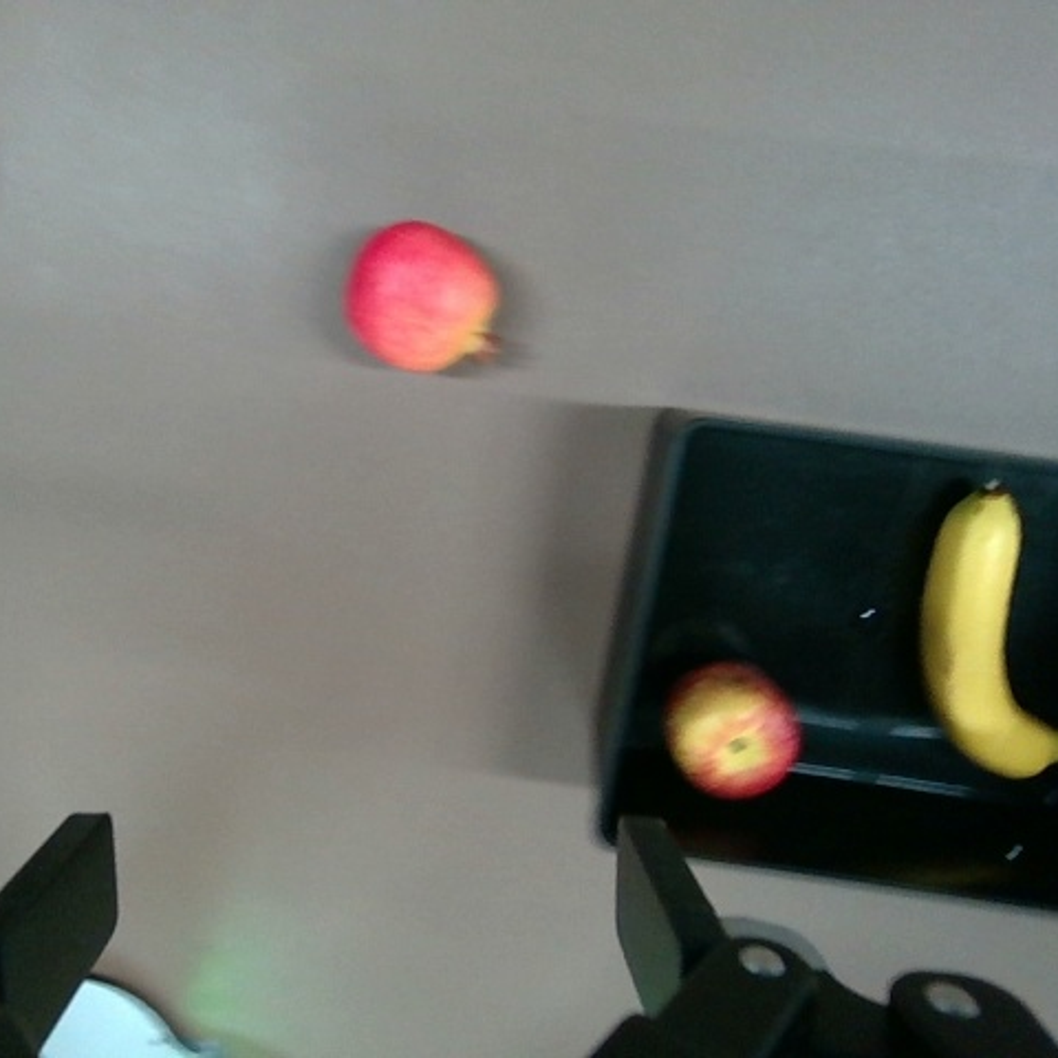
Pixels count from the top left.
> Sliding the banana away from the apple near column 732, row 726? Push it right or left, as the camera sees it?
Right.
> Turned upside down by a half turn, would the image show the banana in its left half?
Yes.
> Viewed in portrait after a clockwise quarter-turn, does the apple lie toward the top or bottom?
Bottom.
